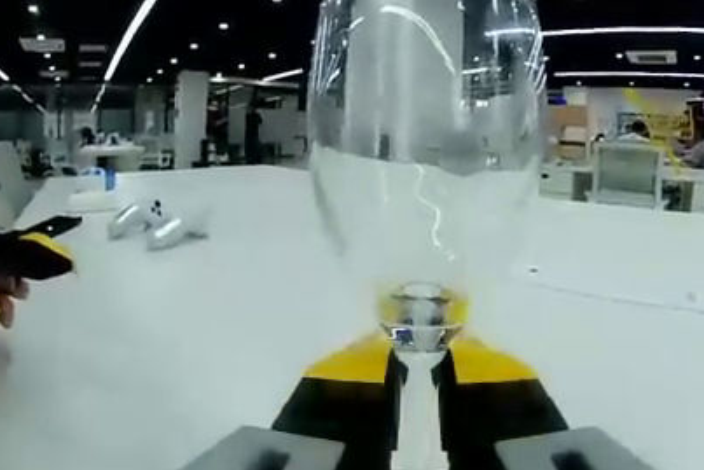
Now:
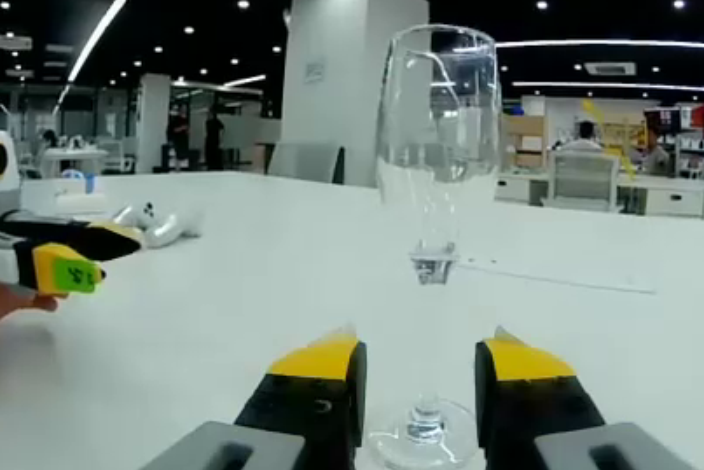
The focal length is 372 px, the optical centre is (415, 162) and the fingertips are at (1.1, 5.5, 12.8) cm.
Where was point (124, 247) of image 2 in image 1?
[58, 263]
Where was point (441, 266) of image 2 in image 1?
[420, 335]
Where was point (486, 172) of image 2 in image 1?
[520, 166]
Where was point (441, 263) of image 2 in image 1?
[419, 333]
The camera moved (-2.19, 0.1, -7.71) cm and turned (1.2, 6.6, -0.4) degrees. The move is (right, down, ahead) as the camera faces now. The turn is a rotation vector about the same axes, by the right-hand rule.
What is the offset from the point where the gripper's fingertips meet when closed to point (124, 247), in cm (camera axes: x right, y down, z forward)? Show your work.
Same point in image 1: (58, 263)
Lens distortion: too large to triangulate
Estimated depth ≈ 21.8 cm
Right of the camera ≈ -22.6 cm
Down from the camera ≈ 6.6 cm
Offset = (right, down, depth) − fingertips = (-22.6, 6.6, 21.8) − (1.1, 5.5, 12.8) = (-23.7, 1.1, 9.0) cm
Between the fingers? no
